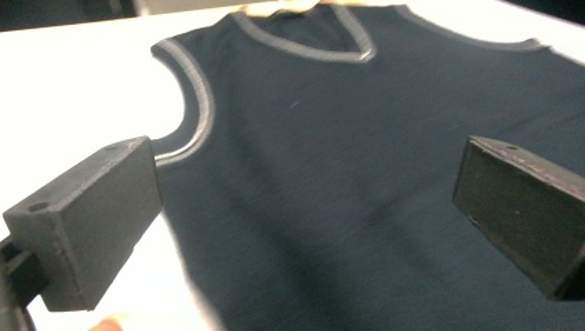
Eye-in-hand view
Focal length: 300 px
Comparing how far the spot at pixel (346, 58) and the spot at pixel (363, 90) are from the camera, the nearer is the spot at pixel (363, 90).
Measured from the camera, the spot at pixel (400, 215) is 17.4 cm away.
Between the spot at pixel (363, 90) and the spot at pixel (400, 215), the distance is 14.0 cm.
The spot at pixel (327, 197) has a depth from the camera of 17.9 cm.
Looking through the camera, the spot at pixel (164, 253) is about 15.0 cm away.
